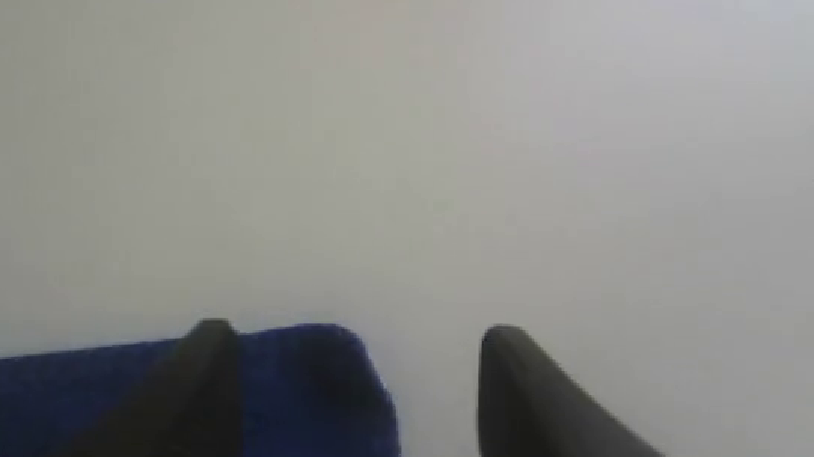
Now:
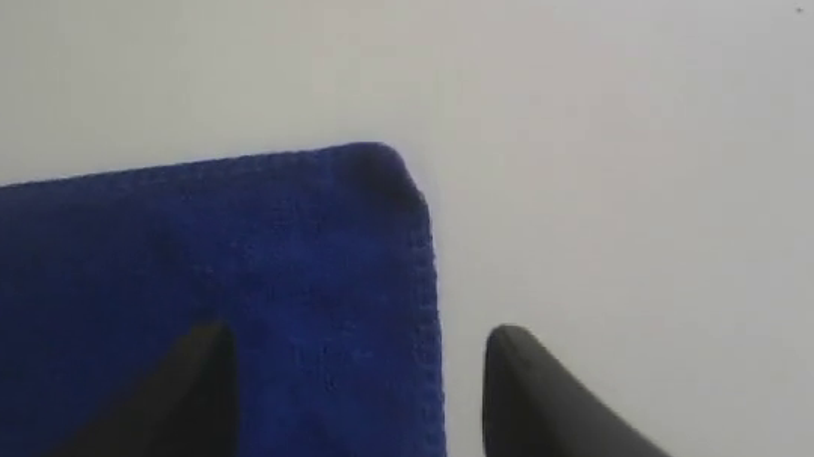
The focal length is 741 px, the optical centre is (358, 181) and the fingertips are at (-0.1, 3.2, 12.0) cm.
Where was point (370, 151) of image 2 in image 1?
[324, 335]
